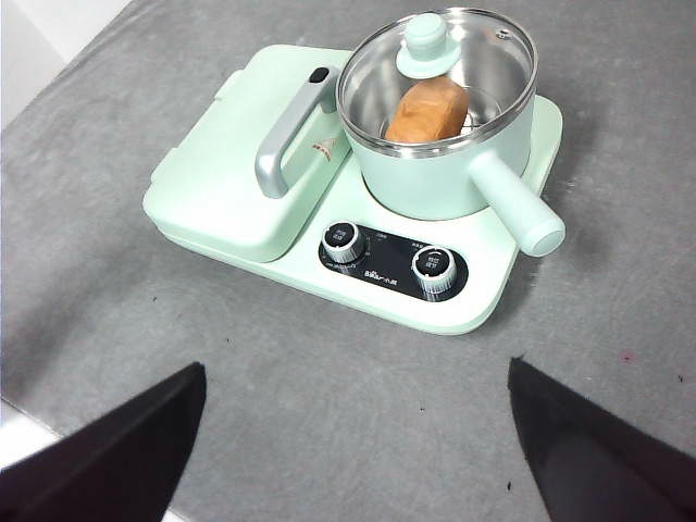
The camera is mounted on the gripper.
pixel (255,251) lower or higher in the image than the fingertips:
higher
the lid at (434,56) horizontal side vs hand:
right
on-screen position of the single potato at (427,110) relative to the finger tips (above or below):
above
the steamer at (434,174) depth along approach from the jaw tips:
262mm
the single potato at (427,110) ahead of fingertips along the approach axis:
286mm
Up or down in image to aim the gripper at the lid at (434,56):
up
